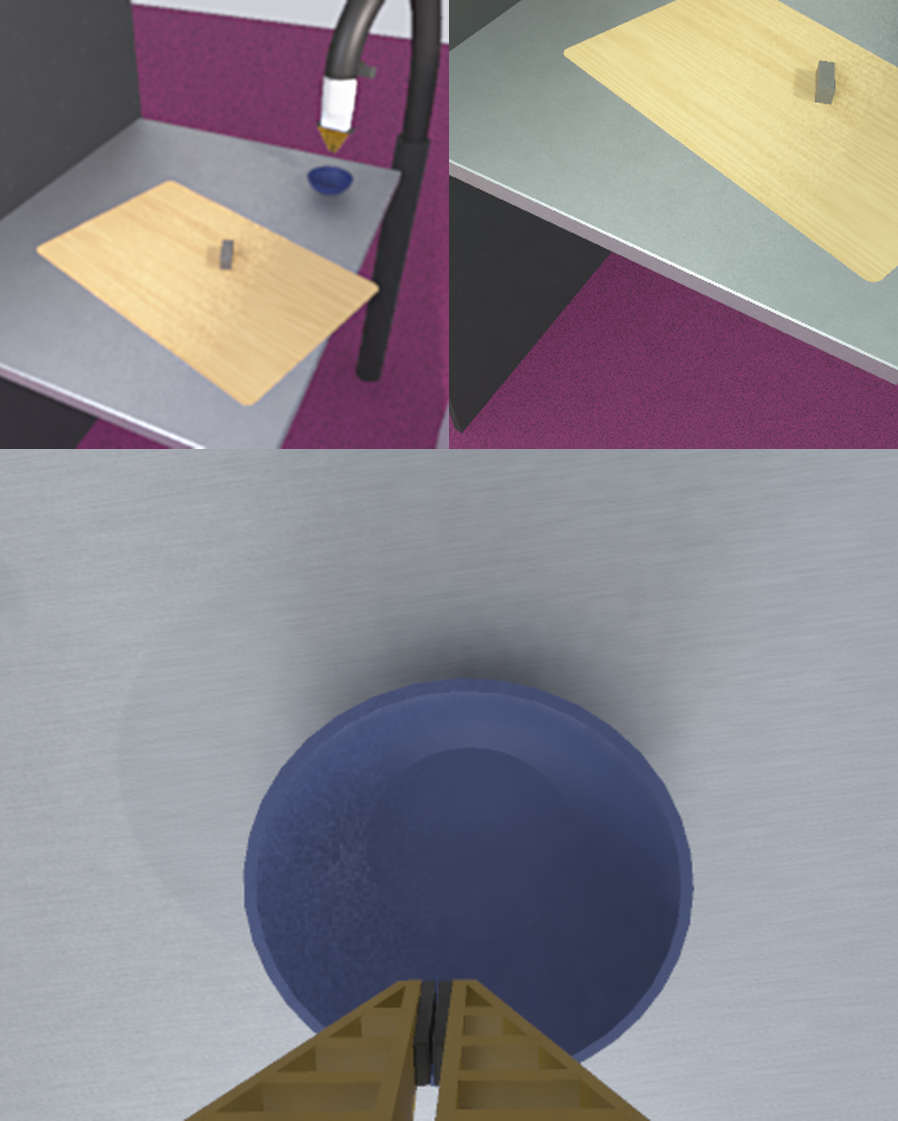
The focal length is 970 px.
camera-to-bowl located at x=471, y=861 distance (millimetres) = 264
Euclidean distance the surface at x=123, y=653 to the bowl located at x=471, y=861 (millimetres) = 106
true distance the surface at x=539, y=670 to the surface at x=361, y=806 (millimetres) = 59
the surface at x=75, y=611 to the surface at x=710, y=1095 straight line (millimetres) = 225
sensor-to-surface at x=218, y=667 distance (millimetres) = 253
